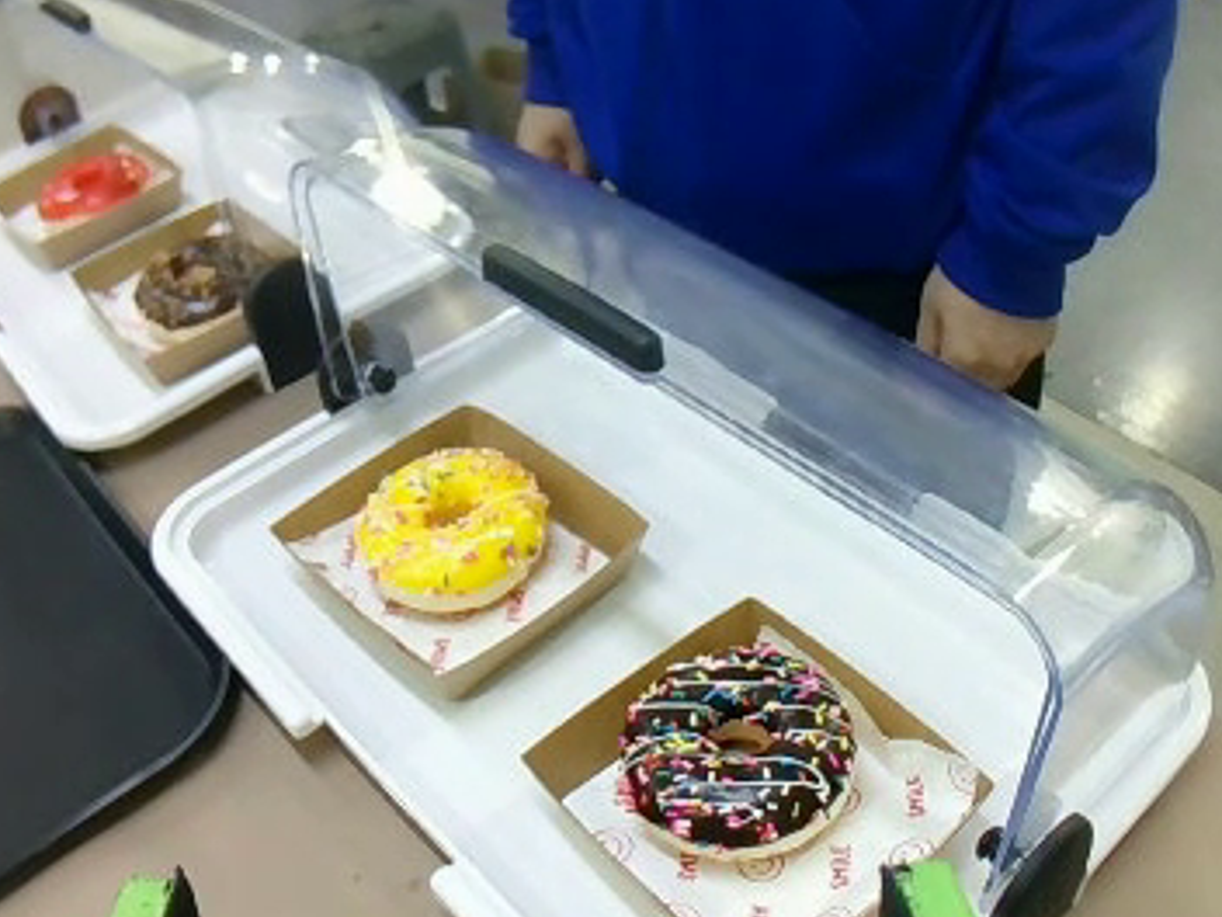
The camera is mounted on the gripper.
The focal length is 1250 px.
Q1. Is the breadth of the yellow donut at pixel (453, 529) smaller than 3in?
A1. nope

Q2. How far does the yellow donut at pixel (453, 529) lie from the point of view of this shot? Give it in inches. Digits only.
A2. 23.0

